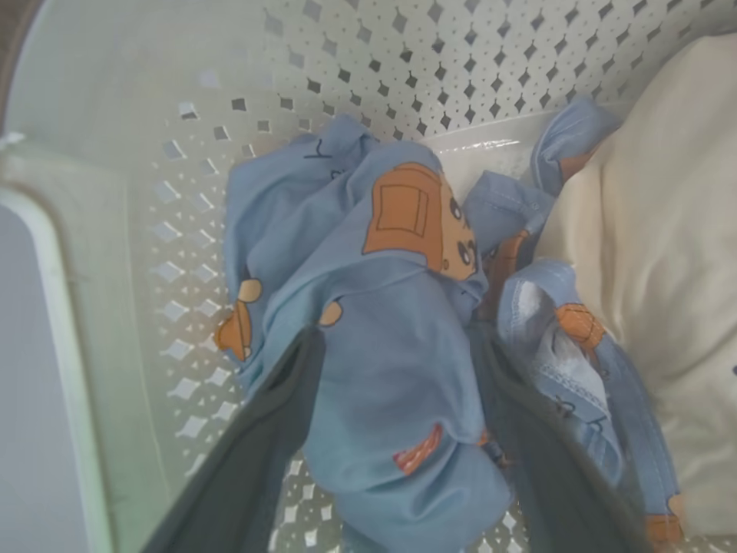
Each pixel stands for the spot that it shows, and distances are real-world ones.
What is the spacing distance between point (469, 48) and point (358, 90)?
0.043 meters

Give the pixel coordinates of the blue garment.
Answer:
[393,384]

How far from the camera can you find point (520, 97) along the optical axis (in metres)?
0.155

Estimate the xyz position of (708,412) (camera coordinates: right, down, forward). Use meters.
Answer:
(0.101, 0.041, 0.101)

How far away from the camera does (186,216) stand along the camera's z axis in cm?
14.9

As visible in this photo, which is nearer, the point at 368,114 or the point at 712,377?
the point at 712,377

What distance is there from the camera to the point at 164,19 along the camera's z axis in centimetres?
9.5

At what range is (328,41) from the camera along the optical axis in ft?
0.381

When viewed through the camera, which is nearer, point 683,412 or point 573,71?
point 683,412

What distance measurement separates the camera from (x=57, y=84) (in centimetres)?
9.5

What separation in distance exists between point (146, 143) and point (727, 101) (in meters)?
0.180

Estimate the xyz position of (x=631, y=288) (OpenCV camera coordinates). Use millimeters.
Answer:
(84, 4, 113)

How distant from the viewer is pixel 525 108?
16.1 cm

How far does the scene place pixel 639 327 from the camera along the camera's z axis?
0.112 m

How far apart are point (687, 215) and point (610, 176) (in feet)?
0.085

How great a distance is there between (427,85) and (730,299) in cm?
12.6

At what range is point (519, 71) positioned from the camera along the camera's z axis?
0.460 feet
